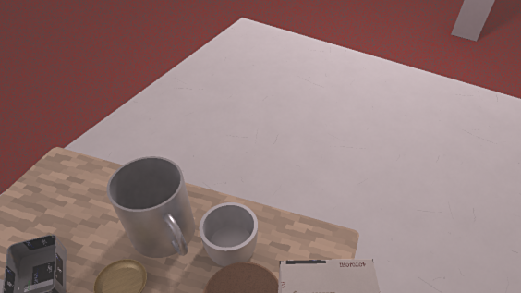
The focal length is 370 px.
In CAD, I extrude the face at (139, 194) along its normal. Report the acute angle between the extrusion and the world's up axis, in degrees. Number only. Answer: 90
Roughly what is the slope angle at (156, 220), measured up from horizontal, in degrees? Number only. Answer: 90
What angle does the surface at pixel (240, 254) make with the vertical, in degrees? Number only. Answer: 4
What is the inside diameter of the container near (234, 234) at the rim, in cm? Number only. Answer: 7
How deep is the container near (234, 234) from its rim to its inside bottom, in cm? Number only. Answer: 4
